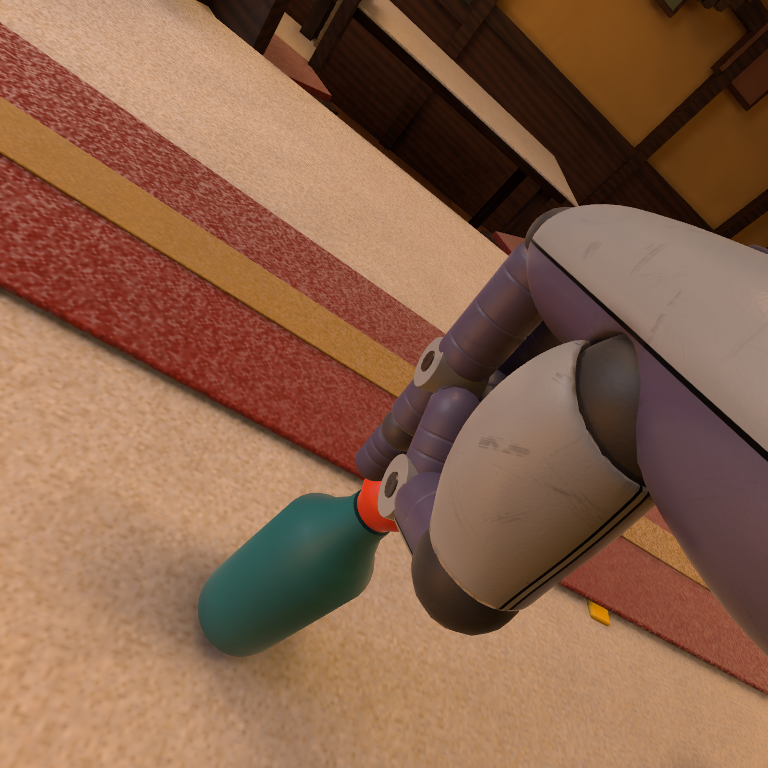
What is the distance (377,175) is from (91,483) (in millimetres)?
922

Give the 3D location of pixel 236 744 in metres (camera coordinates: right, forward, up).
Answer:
(-0.096, 0.336, -0.236)

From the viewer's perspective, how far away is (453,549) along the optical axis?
9.7 centimetres

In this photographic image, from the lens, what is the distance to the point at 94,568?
0.345m

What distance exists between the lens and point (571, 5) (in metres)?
3.229

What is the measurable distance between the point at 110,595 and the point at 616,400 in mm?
369

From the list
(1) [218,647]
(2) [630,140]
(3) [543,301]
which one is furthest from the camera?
(2) [630,140]

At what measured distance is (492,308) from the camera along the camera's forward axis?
139 millimetres

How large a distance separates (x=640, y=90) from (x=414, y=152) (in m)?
1.580

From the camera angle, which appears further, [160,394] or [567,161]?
[567,161]

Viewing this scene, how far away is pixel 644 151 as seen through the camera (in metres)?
3.655

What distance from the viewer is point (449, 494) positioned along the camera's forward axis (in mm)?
96

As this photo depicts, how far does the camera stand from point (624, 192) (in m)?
3.891

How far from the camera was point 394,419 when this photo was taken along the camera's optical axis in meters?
0.168

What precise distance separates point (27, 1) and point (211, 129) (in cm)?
26.3

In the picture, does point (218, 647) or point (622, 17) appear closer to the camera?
point (218, 647)

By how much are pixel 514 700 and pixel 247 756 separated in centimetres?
27.8

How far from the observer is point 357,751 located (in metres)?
0.380

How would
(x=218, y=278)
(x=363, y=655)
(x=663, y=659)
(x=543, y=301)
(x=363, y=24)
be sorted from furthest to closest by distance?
(x=363, y=24) > (x=663, y=659) > (x=218, y=278) > (x=363, y=655) > (x=543, y=301)

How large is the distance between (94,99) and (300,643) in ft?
2.171

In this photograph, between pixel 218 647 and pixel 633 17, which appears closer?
pixel 218 647

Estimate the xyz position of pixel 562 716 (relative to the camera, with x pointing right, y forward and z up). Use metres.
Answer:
(0.182, 0.525, -0.340)

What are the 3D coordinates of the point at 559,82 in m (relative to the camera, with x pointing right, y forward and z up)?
(1.176, 3.440, 2.020)
